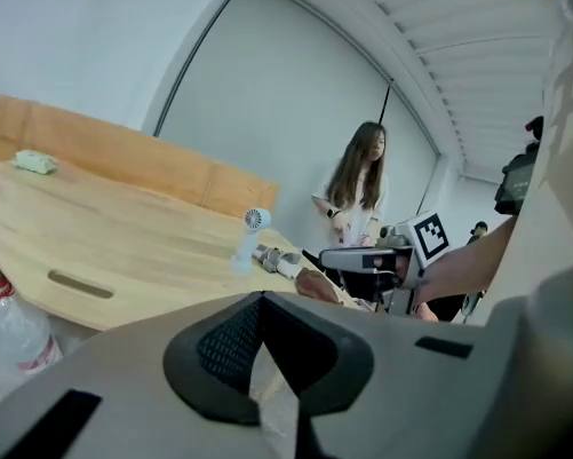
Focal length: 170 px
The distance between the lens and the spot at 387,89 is 144.7 centimetres.
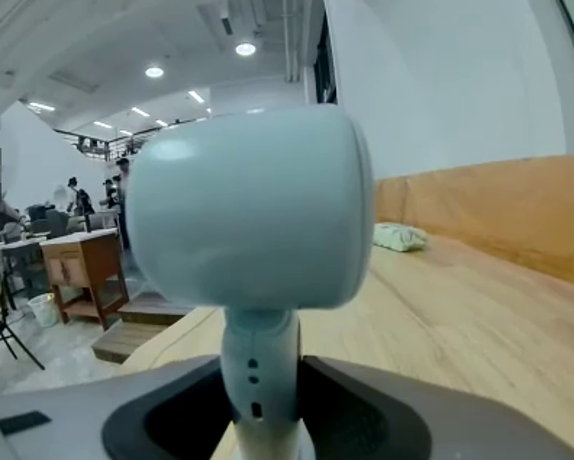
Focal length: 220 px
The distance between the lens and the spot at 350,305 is 28.3 centimetres.
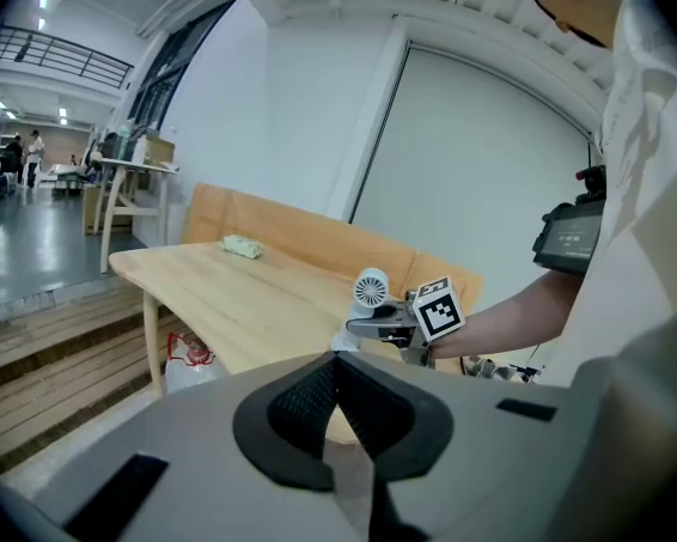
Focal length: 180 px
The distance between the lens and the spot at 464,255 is 105.2 centimetres.
